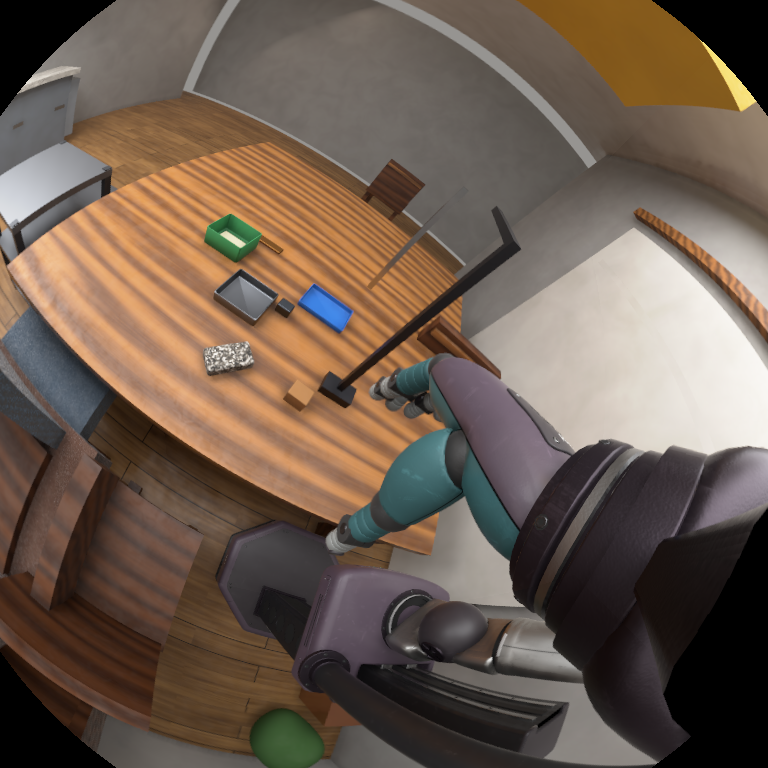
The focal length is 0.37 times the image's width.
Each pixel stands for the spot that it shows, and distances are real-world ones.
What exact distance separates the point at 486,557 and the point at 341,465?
29.43 inches

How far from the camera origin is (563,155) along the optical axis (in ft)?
8.139

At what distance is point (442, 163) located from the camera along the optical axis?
124.77 inches

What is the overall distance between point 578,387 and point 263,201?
1.625 m

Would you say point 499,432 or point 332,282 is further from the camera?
point 332,282

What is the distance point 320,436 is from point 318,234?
0.902m

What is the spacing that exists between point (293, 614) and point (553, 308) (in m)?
1.869

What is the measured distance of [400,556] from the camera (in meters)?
1.336

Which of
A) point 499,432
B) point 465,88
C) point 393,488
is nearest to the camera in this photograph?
point 499,432

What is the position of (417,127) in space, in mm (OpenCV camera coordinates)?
(475, -3638, 2811)

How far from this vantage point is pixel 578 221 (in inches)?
64.60

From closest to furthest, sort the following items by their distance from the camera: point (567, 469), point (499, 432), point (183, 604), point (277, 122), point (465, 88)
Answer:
1. point (567, 469)
2. point (499, 432)
3. point (183, 604)
4. point (465, 88)
5. point (277, 122)

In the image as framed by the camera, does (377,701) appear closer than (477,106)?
Yes

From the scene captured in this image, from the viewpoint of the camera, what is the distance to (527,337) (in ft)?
4.959

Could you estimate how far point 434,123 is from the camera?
271.1 centimetres

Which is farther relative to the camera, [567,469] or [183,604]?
[183,604]

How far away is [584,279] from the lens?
129.0 cm

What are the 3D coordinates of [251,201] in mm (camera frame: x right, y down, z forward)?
(-578, -796, 956)

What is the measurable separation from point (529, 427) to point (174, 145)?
3.778m

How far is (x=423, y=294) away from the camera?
1418mm

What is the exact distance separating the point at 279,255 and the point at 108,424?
3.601ft

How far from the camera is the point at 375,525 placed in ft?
0.393

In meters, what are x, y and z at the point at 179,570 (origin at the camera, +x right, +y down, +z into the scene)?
(-0.584, 0.532, 0.529)
